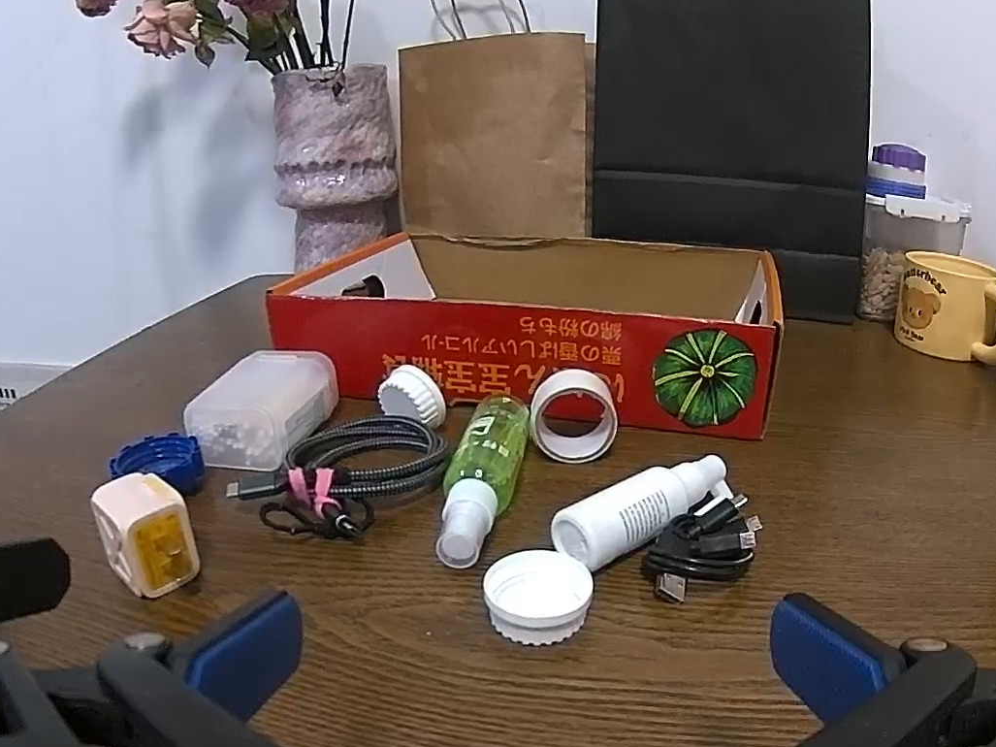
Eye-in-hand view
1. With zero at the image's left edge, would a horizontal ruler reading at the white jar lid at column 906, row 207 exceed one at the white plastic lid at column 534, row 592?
yes
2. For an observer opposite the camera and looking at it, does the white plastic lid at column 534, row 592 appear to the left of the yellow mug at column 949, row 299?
no
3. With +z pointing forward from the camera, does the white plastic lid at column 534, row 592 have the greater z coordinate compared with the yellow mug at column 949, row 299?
no
